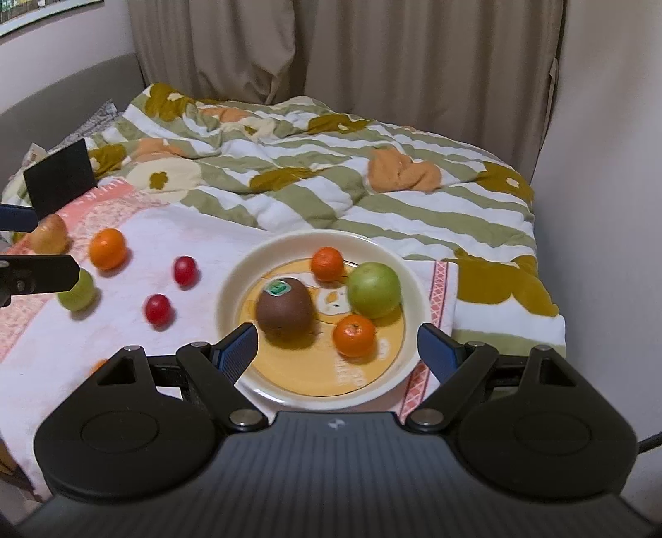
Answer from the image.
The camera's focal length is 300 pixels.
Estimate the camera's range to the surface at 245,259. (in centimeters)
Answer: About 31.4 cm
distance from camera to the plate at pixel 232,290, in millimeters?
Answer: About 295 mm
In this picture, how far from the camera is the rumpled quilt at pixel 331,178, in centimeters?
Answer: About 77.0 cm
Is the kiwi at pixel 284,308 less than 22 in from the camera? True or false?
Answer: True
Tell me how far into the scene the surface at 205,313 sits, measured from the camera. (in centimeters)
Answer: About 30.0 cm
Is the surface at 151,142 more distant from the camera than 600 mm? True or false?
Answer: True
